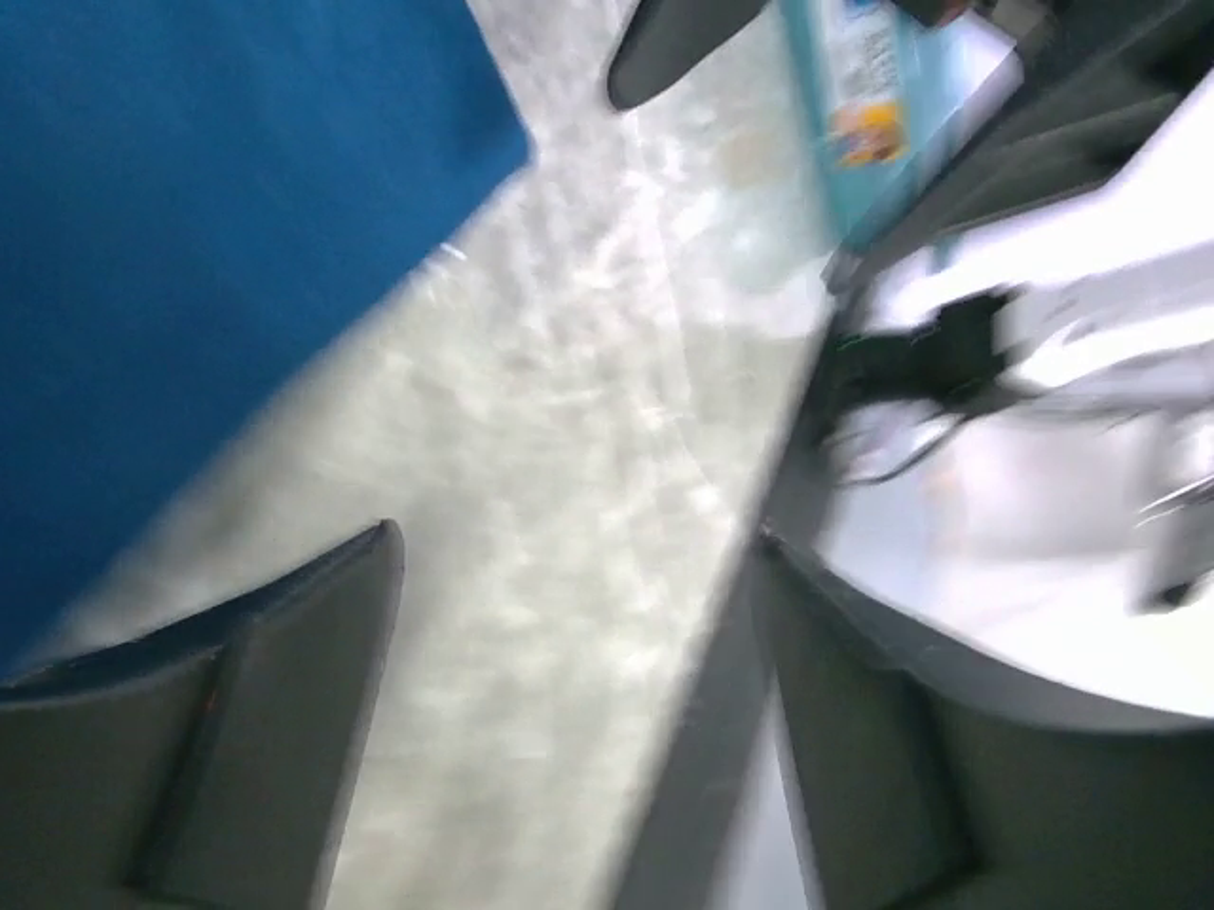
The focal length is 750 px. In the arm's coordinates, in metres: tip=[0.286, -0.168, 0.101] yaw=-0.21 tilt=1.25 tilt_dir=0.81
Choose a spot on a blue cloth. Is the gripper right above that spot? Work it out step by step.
Blue cloth: pixel (230, 171)
Spot straight below the gripper: (291, 534)
Error right in the picture ≈ -0.026 m
Error up in the picture ≈ 0.089 m
Picture right, in the arm's axes = (cos(yaw), sin(yaw)) = (cos(-0.21), sin(-0.21)) = (0.978, -0.208)
Picture up, in the arm's axes = (-sin(yaw), cos(yaw)) = (0.208, 0.978)
Move = error right × picture right + error up × picture up = -0.026 × (0.978, -0.208) + 0.089 × (0.208, 0.978) = (-0.007, 0.092) m
Goal = tip + move = (0.286, -0.168) + (-0.007, 0.092) = (0.279, -0.076) m
Distance to move = √((-0.007)² + 0.092²) = 0.092 m
Lined up (within 0.02 m)? 0.092 ≥ 0.02, so no
